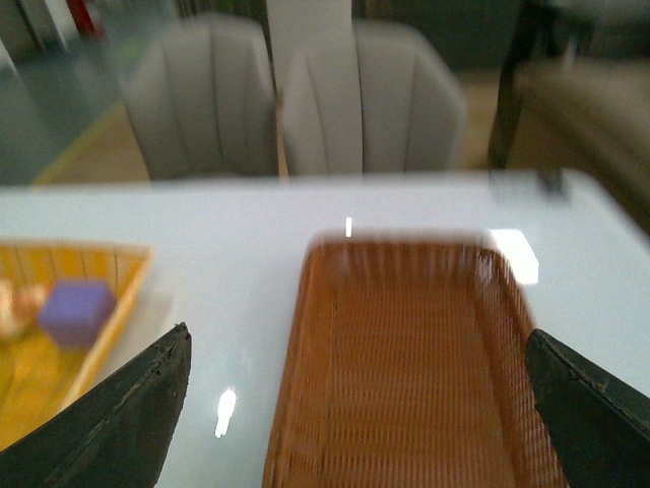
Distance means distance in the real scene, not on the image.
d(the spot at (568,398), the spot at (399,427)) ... 34 centimeters.
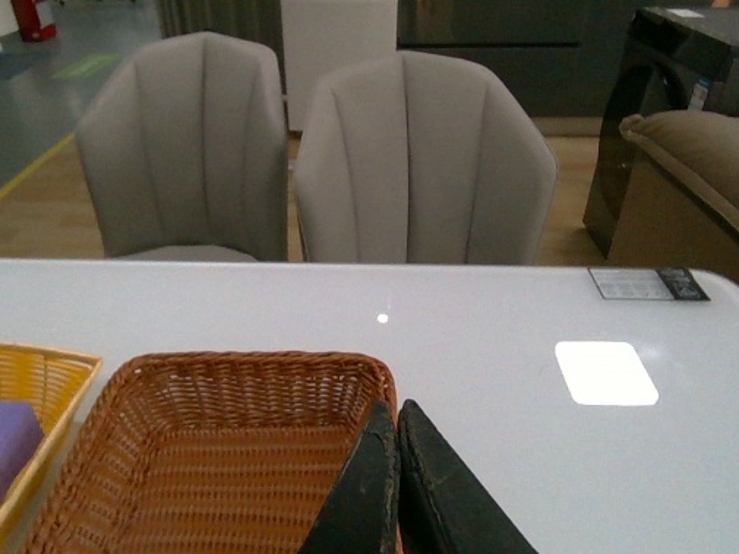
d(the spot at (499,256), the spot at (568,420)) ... 54 centimeters.
